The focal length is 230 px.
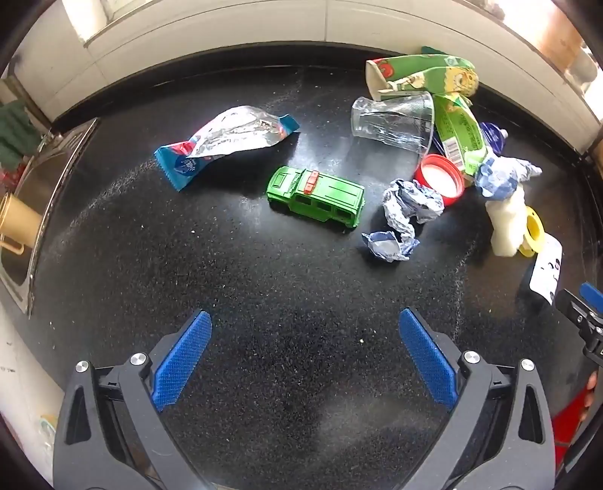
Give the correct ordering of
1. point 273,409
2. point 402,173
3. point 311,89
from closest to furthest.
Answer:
point 273,409 < point 402,173 < point 311,89

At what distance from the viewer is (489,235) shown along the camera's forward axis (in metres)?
0.183

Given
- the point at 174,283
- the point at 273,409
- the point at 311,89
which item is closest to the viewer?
the point at 273,409

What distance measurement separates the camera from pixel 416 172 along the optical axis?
19.8cm

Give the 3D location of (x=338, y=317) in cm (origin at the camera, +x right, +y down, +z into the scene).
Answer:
(2.7, 5.1, 16.4)

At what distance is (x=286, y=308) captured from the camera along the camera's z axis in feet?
0.548

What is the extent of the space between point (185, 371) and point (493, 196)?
227 mm

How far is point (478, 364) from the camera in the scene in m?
0.057

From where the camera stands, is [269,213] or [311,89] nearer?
[269,213]

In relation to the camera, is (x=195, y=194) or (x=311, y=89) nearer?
(x=195, y=194)

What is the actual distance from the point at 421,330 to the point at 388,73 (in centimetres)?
26.2

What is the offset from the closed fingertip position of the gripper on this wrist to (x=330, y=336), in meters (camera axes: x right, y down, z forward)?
(0.021, 0.030, 0.029)

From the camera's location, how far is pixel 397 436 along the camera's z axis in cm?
12.9

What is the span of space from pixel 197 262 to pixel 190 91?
0.274 m

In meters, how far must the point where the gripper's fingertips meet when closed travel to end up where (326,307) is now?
0.042

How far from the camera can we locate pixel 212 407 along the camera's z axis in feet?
0.462

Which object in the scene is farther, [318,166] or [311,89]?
[311,89]

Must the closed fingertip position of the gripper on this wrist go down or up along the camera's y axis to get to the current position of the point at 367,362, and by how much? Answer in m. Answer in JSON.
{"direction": "down", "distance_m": 0.050}

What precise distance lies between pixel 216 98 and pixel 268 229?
215mm

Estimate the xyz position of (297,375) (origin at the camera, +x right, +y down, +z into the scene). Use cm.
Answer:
(-0.3, 9.3, 15.0)

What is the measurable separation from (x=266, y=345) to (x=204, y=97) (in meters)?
0.317

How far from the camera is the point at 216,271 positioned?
6.96 inches

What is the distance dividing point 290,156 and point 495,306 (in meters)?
0.250

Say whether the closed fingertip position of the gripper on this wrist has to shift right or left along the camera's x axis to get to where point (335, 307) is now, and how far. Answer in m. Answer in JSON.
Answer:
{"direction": "right", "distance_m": 0.025}

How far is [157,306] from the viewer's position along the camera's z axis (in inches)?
6.59

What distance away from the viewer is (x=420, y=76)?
16.7cm

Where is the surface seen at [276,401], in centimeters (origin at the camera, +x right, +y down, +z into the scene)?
(-1.8, 11.4, 14.4)
